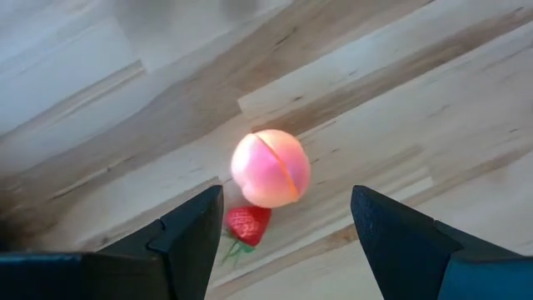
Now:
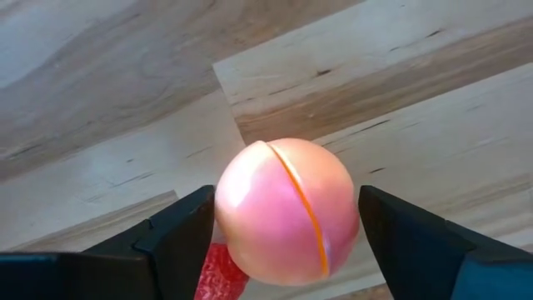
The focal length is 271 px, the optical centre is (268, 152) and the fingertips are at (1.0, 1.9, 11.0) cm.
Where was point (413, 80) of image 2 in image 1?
[346, 97]
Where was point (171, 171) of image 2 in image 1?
[215, 164]
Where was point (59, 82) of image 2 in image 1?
[148, 119]
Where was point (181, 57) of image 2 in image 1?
[219, 98]
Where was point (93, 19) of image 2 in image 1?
[171, 83]
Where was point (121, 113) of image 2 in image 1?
[184, 132]
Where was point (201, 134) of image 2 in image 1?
[231, 140]
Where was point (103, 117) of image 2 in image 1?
[174, 135]
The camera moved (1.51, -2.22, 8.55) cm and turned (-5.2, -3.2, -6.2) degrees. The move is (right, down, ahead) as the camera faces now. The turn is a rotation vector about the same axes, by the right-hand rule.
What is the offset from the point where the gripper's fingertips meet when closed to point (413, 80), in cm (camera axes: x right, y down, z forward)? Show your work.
Match in image 1: (346, 97)
Lens distortion: small
Without the rotation = (346, 97) rotated by (5.2, 3.2, 6.2) degrees = (372, 80)
Shift in x = 372 - 413 = -41 px
Pixels from centre = 372 - 268 = 104 px
Depth = (focal length * move right - pixels from centre * move ahead) / shift = (271 * 1.51 - 104 * 8.55) / (-41) = (409.21 - 889.2) / (-41) = -479.99 / (-41) = 11.7 cm
Right of the camera = (x - centre x) * depth / focal length = (413 - 268) * 11.7 / 271 = 6.3 cm
Down from the camera = (y - centre y) * depth / focal length = (80 - 152) * 11.7 / 271 = -3.1 cm
Offset = (right, down, depth) - fingertips = (6.3, -3.1, 11.7) - (1.0, 1.9, 11.0) = (5.3, -5.0, 0.7) cm
Between the fingers? no
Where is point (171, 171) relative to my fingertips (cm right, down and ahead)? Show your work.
Match in image 1: (215, 164)
Lens distortion: small
Without the rotation = (215, 164) rotated by (5.2, 3.2, 6.2) degrees = (231, 134)
Shift in x = 231 - 171 = 60 px
Pixels from centre = 231 - 268 = -37 px
Depth = (focal length * move right - pixels from centre * move ahead) / shift = (271 * 1.51 - (-37) * 8.55) / 60 = (409.21 - (-316.35)) / 60 = 725.56 / 60 = 12.1 cm
Right of the camera = (x - centre x) * depth / focal length = (171 - 268) * 12.1 / 271 = -4.3 cm
Down from the camera = (y - centre y) * depth / focal length = (171 - 152) * 12.1 / 271 = 0.8 cm
Offset = (right, down, depth) - fingertips = (-4.3, 0.8, 12.1) - (1.0, 1.9, 11.0) = (-5.3, -1.1, 1.1) cm
Between the fingers? no
